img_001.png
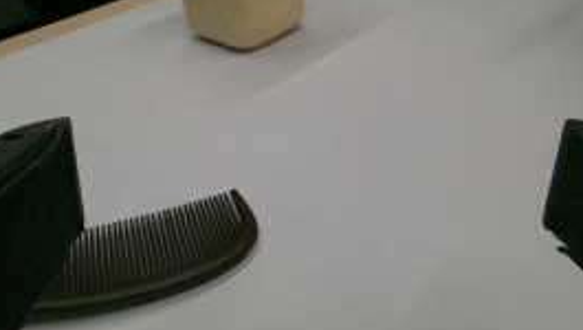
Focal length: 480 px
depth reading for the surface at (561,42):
362 millimeters
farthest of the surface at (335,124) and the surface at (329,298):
the surface at (335,124)
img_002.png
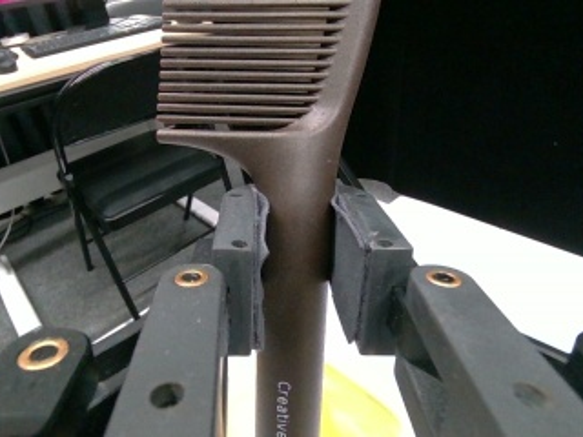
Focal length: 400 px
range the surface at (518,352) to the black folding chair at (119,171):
1186 millimeters
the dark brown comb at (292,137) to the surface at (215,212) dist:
1552 millimeters
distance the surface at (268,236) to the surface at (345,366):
260 millimeters
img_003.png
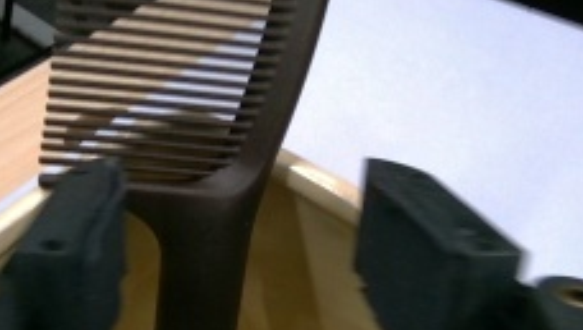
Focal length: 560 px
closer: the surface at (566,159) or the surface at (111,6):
the surface at (111,6)
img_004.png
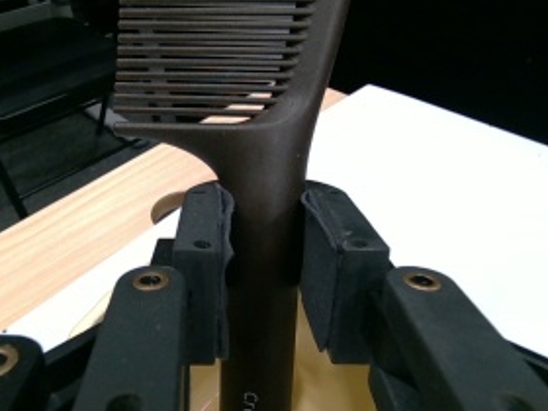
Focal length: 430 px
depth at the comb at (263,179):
98 millimeters
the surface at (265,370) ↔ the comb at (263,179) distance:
50 millimeters
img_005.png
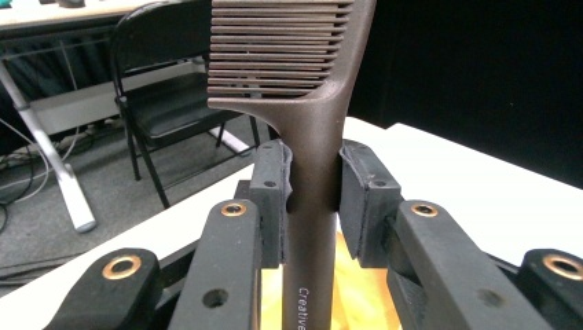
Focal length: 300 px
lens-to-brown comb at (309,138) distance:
97 millimeters
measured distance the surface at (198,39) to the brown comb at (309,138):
902 millimeters
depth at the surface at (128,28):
707 millimeters
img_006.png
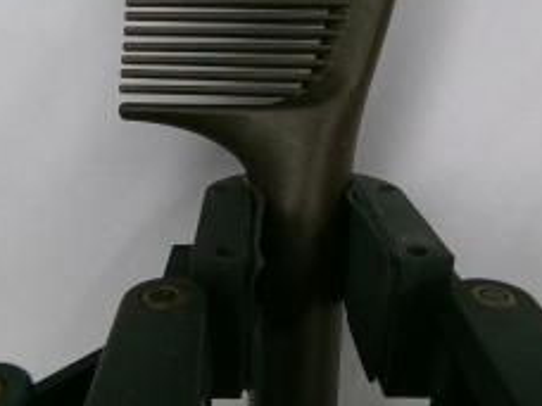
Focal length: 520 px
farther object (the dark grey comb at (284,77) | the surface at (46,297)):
the surface at (46,297)
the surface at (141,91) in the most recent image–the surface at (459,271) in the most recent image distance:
83 millimeters
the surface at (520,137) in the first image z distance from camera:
274 millimeters
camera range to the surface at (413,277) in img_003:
84 millimeters
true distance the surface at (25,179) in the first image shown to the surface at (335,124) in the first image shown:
233 millimeters
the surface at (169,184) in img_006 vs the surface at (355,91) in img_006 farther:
the surface at (169,184) in img_006
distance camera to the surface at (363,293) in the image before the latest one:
184 millimeters
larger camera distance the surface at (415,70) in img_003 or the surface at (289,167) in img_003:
the surface at (415,70) in img_003
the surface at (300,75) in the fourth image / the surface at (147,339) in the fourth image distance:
67 millimeters
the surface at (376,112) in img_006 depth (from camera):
123 millimeters
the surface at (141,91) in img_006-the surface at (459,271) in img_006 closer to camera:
the surface at (141,91) in img_006
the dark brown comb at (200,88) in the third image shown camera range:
101 millimeters
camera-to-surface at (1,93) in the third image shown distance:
325 millimeters
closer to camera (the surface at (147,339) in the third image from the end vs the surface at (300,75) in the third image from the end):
the surface at (147,339) in the third image from the end
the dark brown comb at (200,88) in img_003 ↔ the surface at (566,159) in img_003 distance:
251 millimeters
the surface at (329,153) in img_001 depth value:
273 millimeters
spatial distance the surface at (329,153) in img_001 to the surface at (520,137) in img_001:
109 millimeters
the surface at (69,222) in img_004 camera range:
313 millimeters
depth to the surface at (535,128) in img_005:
884 millimeters
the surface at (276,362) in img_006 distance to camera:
101 millimeters
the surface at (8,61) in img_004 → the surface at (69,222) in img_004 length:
843 millimeters
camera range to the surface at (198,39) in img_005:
874 millimeters
